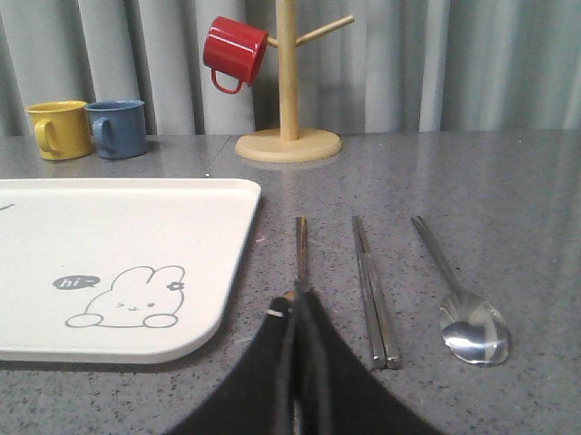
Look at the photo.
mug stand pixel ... [289, 82]
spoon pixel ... [467, 327]
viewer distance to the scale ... not visible
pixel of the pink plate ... not in this picture
